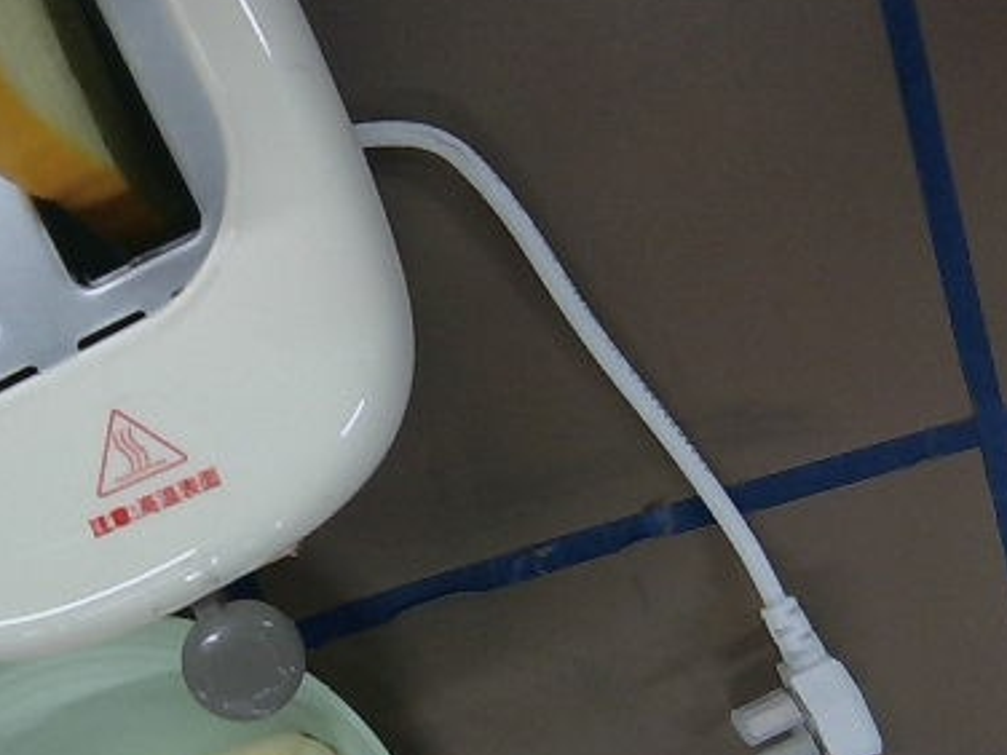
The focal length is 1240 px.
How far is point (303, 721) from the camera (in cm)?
37.9
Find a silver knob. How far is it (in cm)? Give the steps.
Pixel: (245, 657)
Endpoints: (183, 658), (303, 658)
Apparent size = 303 - 183 = 120 px
Physical size: about 2.4 cm
Depth = focal length * physical size / apparent size = 1240 * 2.4 / 120 = 24.8 cm
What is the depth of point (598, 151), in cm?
36.7
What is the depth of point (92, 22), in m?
0.221
